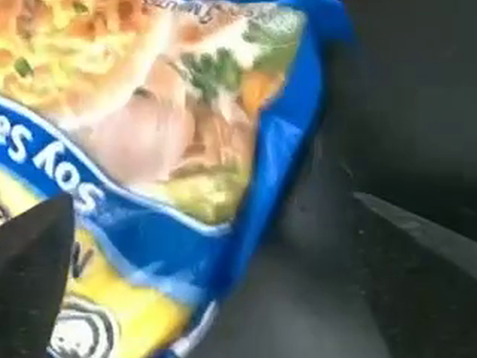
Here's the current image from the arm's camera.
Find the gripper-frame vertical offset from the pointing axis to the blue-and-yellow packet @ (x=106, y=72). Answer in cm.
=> up by 3 centimeters
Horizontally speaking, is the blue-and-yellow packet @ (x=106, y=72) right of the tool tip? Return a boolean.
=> false
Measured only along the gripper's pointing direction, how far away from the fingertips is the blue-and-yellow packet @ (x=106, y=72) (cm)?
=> 2 centimeters
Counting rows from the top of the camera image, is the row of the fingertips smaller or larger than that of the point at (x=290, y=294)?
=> smaller
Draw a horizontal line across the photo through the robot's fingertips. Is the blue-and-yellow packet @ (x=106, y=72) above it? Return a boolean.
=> true
